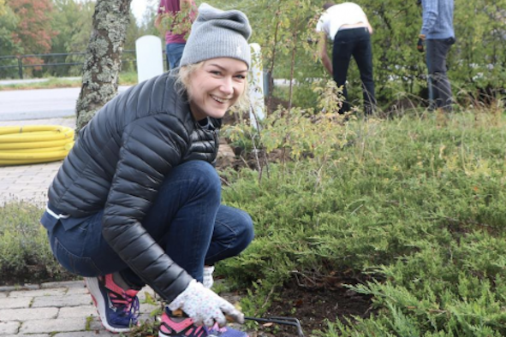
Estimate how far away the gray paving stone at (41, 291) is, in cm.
338.1
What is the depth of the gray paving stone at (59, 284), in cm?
346.5
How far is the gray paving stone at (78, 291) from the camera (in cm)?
338.3
